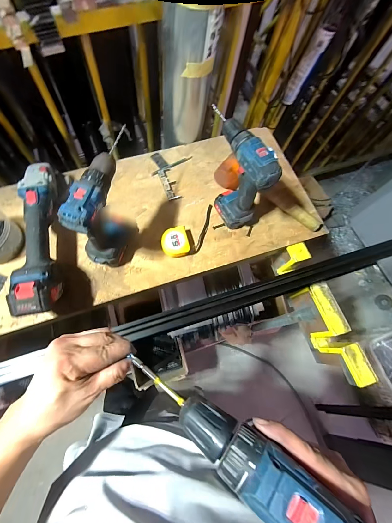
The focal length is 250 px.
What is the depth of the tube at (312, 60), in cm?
80.2
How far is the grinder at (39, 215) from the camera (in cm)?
54.9
